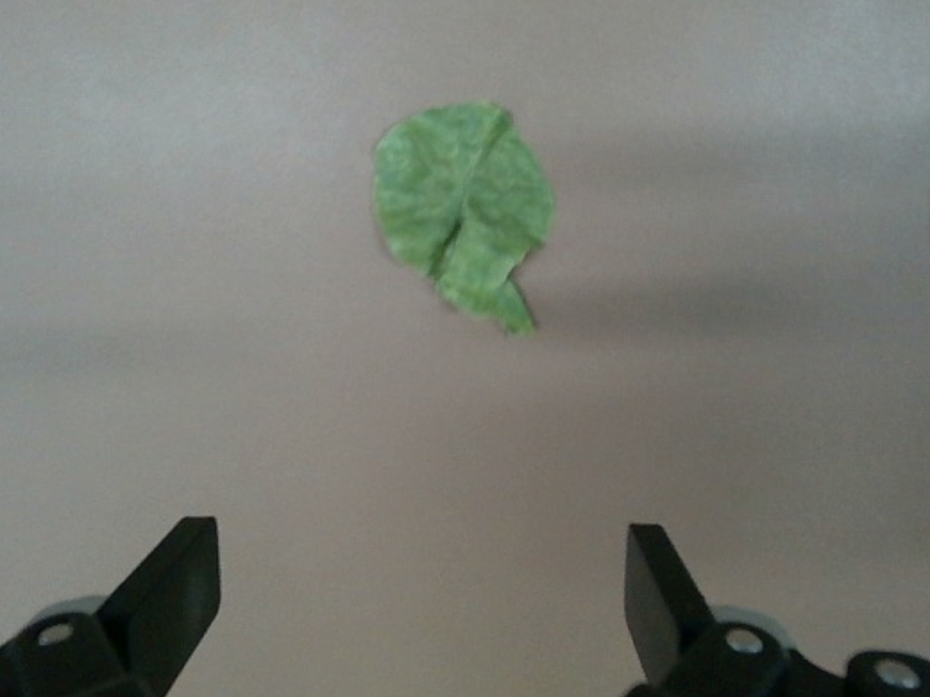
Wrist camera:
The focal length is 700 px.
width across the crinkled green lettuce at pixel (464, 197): 11.0 cm
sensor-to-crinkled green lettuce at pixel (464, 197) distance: 42.7 cm
